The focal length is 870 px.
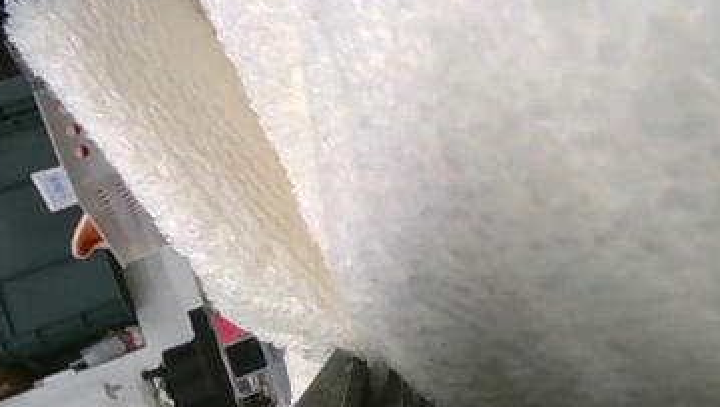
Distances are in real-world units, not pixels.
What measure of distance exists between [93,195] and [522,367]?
0.534 m

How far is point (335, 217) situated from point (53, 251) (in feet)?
8.101

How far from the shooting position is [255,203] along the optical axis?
0.435 ft

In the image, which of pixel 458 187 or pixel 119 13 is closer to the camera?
pixel 458 187

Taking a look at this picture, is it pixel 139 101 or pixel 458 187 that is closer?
pixel 458 187

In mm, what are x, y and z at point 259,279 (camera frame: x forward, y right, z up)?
(135, -15, -12)

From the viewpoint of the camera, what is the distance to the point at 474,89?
75mm

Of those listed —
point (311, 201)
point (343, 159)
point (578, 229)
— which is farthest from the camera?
point (311, 201)

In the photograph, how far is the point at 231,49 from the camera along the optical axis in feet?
0.385

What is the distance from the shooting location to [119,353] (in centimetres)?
246.2

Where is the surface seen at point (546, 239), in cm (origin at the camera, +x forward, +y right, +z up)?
(7.7, 1.7, -0.3)

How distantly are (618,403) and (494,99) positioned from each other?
0.103 feet

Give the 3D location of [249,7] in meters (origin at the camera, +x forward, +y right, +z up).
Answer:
(0.108, -0.013, 0.024)

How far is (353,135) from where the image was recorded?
0.094 m

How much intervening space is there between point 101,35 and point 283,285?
46mm

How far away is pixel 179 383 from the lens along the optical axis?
1.075 metres

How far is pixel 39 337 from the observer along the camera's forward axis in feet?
7.828

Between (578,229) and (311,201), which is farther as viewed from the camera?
(311,201)

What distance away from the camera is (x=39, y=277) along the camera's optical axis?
7.932 ft

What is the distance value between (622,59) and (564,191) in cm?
1.4

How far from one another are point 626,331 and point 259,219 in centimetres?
7.0

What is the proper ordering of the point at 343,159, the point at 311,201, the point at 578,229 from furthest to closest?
the point at 311,201
the point at 343,159
the point at 578,229

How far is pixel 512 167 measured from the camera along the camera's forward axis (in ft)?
0.250
